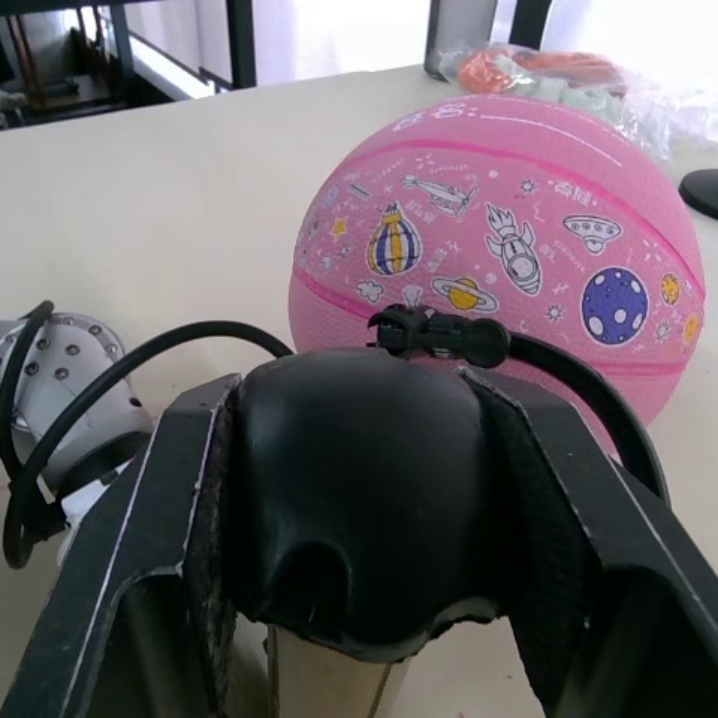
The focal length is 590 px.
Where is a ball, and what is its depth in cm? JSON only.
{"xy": [512, 210], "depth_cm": 20.6}
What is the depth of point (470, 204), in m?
0.210
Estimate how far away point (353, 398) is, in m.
0.073
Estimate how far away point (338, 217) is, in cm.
23.9
